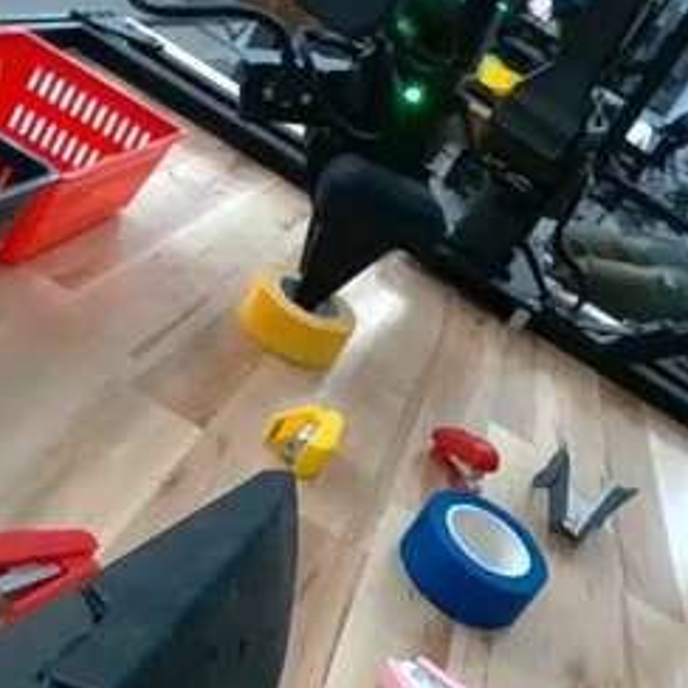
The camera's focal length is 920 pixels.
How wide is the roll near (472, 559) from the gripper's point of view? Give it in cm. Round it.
~6 cm
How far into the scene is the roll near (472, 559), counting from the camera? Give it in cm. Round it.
~39 cm
